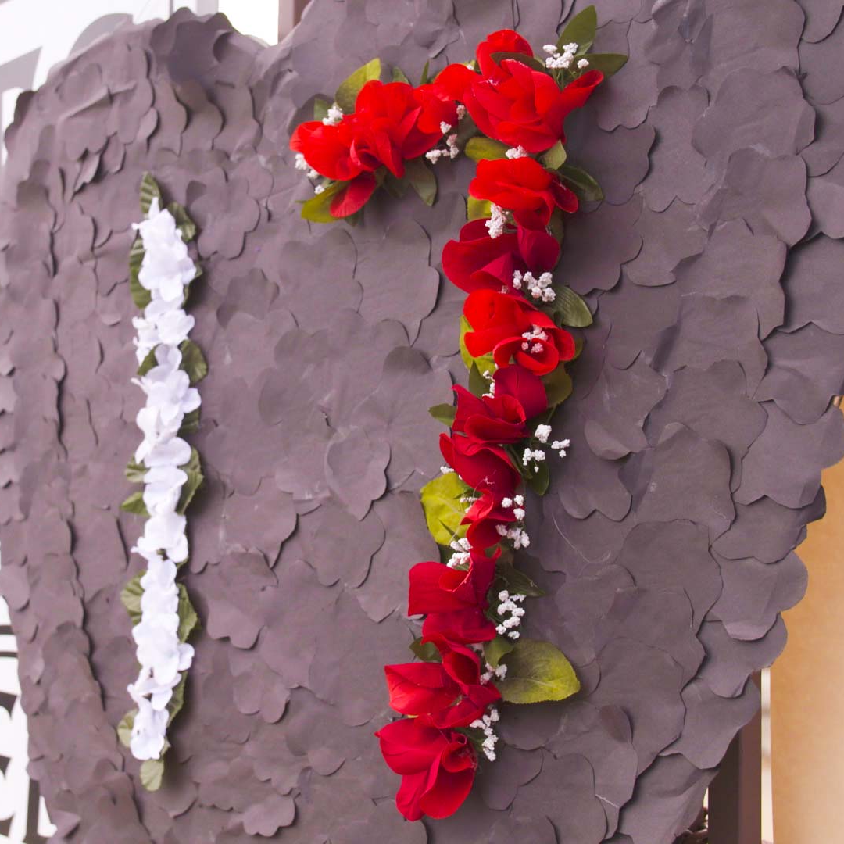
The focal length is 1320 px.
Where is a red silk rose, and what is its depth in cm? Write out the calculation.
Location: (526, 105)
Edge pixels: (467, 110), (590, 96)
Size in pixels = √((590 − 467)² + (110 − 96)²) = 124 px
Actual size ≈ 7.8 cm
Depth = focal length × actual size / size in pixels = 1320 × 7.8 / 124 = 83.0 cm
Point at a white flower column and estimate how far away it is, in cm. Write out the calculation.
Location: (159, 475)
Edge pixels: (155, 195), (155, 759)
Size in pixels = 759 − 195 = 564 px
Actual size ≈ 43.5 cm
Depth = focal length × actual size / size in pixels = 1320 × 43.5 / 564 = 101.8 cm
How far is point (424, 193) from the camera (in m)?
0.901
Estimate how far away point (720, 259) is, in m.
0.809
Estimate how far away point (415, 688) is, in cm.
85.8
